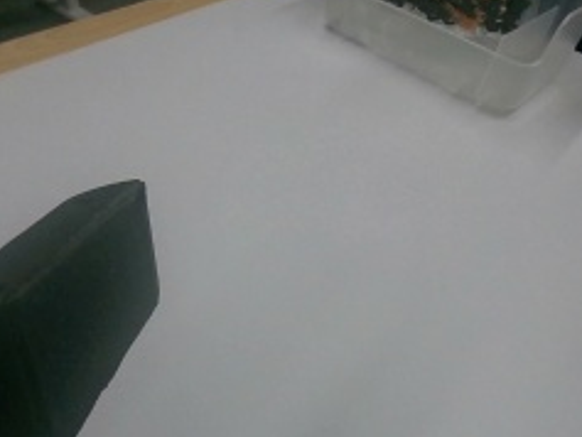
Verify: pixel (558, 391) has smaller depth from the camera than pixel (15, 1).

yes

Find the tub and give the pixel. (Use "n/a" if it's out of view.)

(519, 45)

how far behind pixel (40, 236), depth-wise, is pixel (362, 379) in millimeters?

around 179 millimeters

